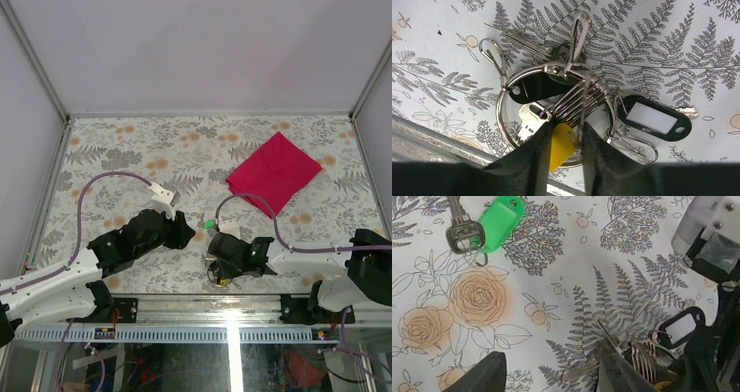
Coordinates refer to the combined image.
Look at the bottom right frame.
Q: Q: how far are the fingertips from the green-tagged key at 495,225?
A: 6.4 inches
